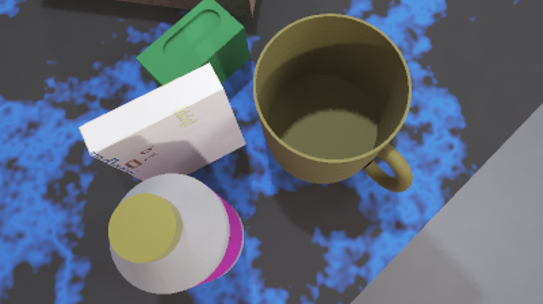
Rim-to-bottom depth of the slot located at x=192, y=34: 0.3 centimetres
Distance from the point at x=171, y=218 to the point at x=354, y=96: 20.8 centimetres
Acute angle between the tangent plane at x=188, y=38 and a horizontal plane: 1°
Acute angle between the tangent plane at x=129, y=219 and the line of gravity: 90°
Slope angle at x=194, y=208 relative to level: 58°
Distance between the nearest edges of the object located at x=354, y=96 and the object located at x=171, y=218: 4.6 centimetres
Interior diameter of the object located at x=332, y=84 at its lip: 9.2 centimetres
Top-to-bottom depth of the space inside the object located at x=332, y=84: 9.5 centimetres
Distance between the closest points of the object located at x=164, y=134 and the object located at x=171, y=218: 1.6 centimetres
